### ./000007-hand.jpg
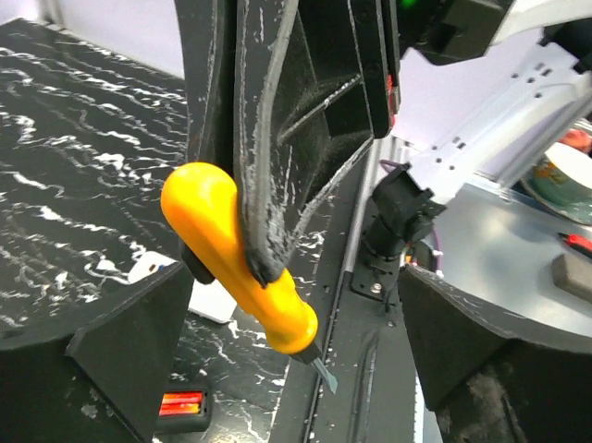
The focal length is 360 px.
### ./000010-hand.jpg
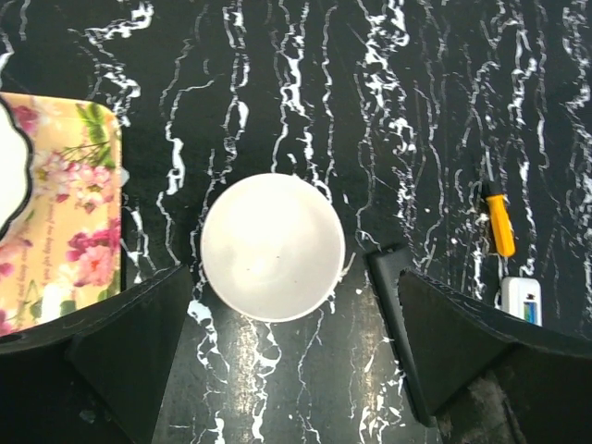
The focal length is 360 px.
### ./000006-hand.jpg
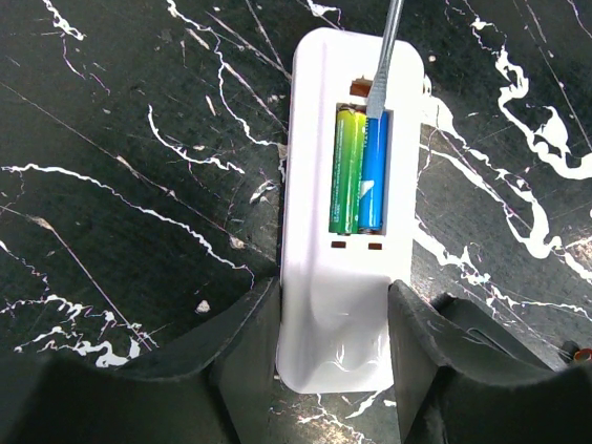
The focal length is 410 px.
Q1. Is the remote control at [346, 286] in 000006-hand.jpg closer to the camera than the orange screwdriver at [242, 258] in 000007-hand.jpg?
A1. no

